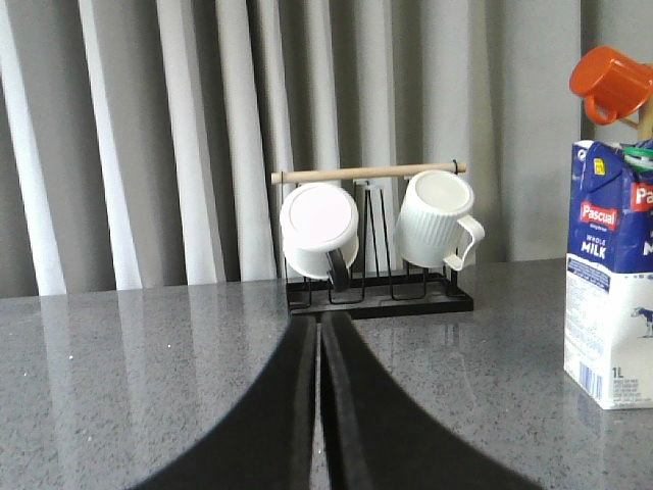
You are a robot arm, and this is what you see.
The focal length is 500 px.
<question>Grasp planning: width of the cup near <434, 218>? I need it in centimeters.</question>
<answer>Approximately 9.6 centimeters.</answer>
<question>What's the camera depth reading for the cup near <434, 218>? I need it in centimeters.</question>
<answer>Approximately 55.9 centimeters.</answer>
